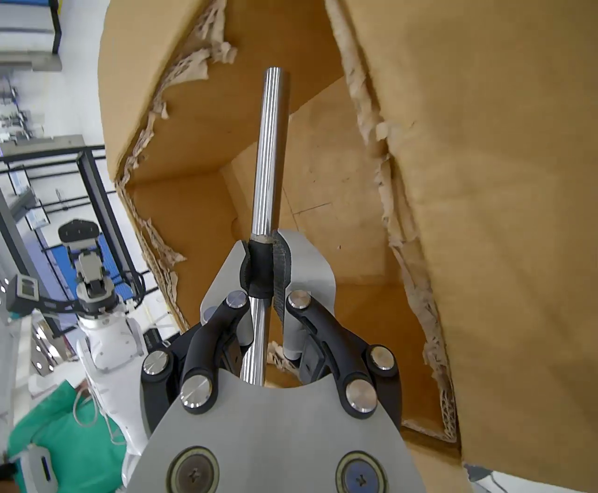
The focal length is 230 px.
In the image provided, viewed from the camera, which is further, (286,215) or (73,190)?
(73,190)

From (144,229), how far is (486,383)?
12.90 inches

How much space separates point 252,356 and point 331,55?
0.219 metres

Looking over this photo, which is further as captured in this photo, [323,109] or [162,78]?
[323,109]

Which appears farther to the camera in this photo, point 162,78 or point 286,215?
point 286,215

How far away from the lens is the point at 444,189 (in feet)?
0.199

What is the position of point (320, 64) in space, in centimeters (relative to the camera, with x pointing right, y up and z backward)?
(3.0, 14.0, -17.1)

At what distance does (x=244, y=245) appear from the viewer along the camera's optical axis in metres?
0.122

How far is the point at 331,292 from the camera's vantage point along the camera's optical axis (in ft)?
0.309

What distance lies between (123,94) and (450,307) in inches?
10.02

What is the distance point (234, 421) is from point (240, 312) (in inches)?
1.44

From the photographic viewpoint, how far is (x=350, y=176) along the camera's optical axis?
23.5 centimetres

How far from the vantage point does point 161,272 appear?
0.287m

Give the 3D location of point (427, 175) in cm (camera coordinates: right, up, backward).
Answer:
(4.2, 1.9, -6.3)

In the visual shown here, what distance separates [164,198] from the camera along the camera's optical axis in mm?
297

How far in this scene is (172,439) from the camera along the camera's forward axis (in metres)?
0.050

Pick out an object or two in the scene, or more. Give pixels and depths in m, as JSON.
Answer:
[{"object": "metal rod", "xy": [270, 149], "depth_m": 0.118}]

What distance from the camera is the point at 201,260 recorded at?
32.0 cm
